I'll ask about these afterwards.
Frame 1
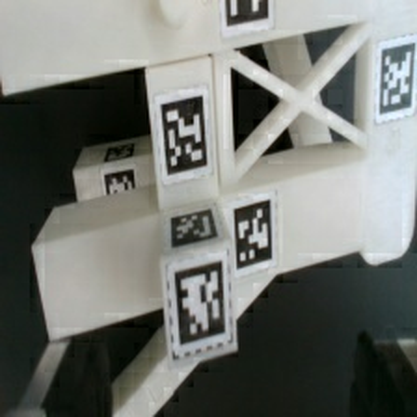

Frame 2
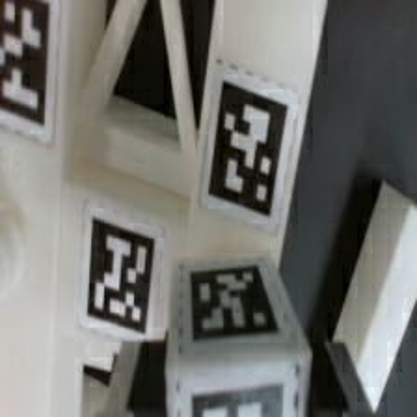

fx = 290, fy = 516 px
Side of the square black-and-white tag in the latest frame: left.
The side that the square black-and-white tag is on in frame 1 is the right.
